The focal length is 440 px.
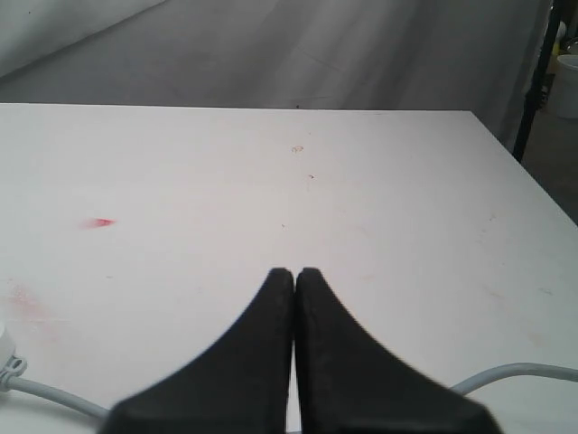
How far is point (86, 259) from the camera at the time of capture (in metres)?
0.383

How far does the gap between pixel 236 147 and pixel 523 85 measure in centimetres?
73.3

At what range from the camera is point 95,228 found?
41.8 centimetres

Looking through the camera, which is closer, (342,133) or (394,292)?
(394,292)

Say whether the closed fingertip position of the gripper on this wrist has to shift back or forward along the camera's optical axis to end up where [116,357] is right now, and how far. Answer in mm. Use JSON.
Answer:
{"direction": "forward", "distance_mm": 182}

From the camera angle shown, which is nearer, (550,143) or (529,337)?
(529,337)

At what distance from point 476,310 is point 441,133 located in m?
0.335

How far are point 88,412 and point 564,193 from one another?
2107 millimetres

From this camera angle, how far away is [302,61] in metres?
0.933

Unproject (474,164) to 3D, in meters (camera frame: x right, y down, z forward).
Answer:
(0.231, -0.042, 0.555)

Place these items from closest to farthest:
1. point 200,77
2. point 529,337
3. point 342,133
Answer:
1. point 529,337
2. point 342,133
3. point 200,77

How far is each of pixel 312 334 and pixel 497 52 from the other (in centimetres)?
102.4

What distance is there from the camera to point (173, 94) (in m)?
0.948

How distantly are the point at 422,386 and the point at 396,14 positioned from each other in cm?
93.8

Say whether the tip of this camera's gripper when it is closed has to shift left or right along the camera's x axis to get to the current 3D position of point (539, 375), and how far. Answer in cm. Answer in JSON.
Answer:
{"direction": "right", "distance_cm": 15.7}

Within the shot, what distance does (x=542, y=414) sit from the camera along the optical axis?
11.09 inches

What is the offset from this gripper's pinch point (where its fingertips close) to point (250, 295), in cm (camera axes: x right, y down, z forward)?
(-3.2, 4.4, 23.5)

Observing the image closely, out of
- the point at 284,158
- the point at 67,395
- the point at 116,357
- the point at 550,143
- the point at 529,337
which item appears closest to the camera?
the point at 67,395

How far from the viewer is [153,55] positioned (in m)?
0.901

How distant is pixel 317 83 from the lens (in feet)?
3.141

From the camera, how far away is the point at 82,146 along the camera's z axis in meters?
0.553

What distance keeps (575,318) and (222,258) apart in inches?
11.30

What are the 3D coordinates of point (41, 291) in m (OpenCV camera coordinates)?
(-0.192, 0.072, 0.349)

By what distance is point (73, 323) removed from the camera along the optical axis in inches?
12.79

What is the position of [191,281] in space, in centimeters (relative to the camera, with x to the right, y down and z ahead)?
(-8.0, 6.8, 36.5)

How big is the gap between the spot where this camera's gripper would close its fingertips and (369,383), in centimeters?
5.8

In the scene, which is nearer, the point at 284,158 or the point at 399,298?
the point at 399,298
